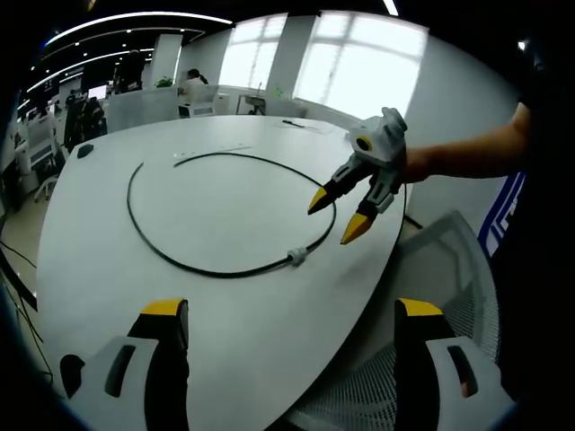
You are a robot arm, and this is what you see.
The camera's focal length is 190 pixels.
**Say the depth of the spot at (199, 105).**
232.2 cm

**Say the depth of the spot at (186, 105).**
208.3 cm

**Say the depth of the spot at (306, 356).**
18.0 cm

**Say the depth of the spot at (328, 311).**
23.6 cm

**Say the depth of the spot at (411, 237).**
38.3 cm

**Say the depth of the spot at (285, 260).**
28.1 cm

